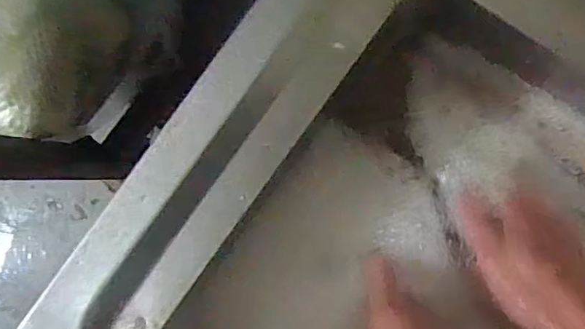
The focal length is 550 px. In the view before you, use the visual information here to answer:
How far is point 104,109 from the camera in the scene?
1018 mm

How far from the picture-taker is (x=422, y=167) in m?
0.457

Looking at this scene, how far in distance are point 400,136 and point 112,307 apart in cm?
25.2

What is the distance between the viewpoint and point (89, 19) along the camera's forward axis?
93.4 cm

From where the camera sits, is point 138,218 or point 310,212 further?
point 310,212

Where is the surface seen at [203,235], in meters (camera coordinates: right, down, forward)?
(-0.059, 0.047, 0.380)

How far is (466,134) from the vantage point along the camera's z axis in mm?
466

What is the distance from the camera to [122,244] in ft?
1.233

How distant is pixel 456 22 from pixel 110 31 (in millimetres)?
692

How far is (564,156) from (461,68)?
115mm

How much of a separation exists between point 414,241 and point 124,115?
76.8 cm

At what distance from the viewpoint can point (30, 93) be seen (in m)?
0.841

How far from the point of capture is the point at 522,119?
0.469 metres

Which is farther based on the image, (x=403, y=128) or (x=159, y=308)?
(x=403, y=128)

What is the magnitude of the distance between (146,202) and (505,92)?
0.312 metres

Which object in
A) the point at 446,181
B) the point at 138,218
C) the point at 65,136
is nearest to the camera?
the point at 138,218

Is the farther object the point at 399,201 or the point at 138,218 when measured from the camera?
the point at 399,201

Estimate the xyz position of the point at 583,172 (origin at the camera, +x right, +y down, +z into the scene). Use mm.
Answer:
(248, 6, 460)

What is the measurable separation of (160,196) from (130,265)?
5.0 centimetres

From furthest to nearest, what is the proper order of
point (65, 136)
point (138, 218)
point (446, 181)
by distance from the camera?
1. point (65, 136)
2. point (446, 181)
3. point (138, 218)

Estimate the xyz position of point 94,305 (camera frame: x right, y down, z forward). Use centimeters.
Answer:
(-13.0, 9.2, 38.2)

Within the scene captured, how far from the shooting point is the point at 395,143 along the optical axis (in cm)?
45.9

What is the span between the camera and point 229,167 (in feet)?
1.224
